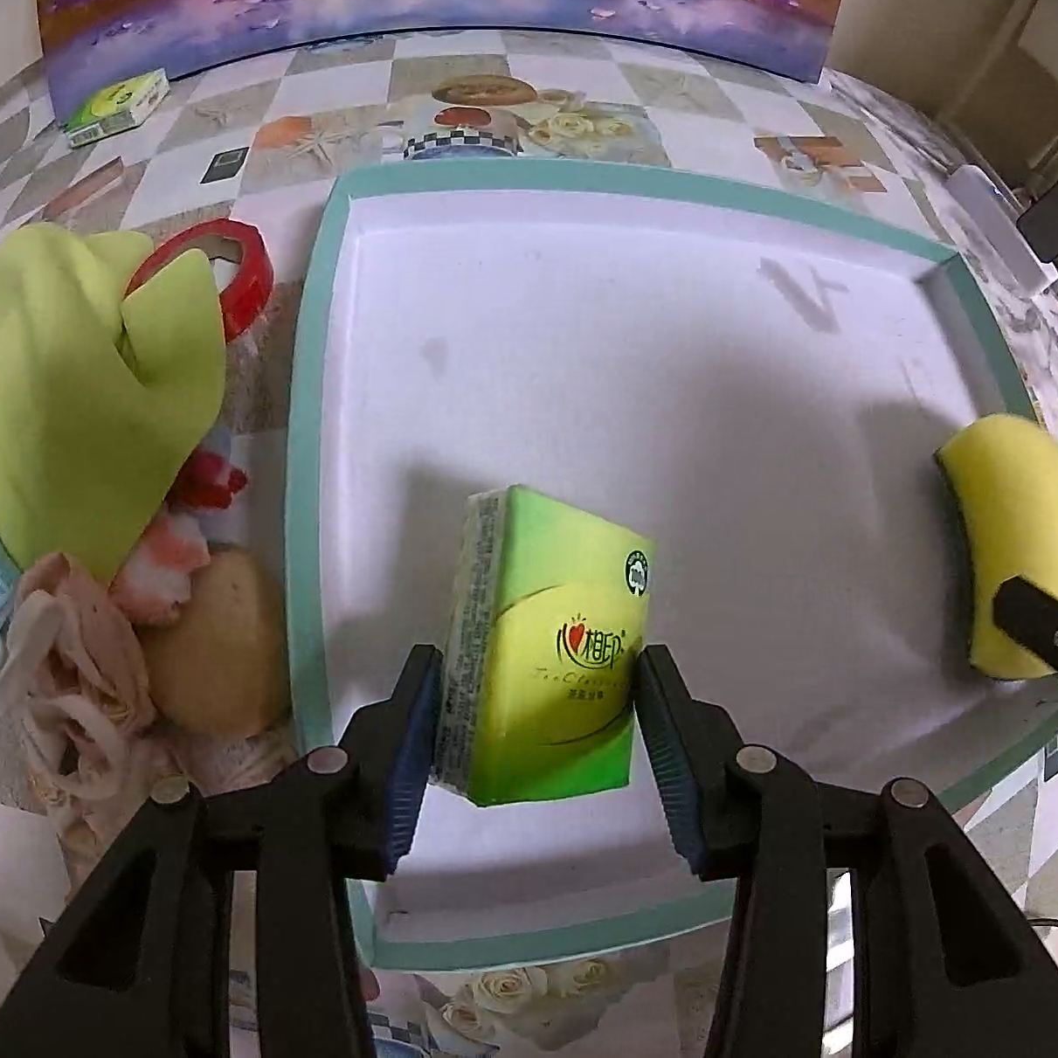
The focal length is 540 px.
Find the red tape roll in the camera frame (x right, y down, z forward) and report its coordinates in millimetres. (-114, -104, 152)
I need the 3D location of the lime glove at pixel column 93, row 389 in the camera's coordinate frame (x right, y down, z forward). What is it in millimetres? (-115, -35, 101)
Find the green tissue pack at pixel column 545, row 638 in the camera frame (x right, y down, z forward) and report its coordinates in millimetres. (2, 23, 105)
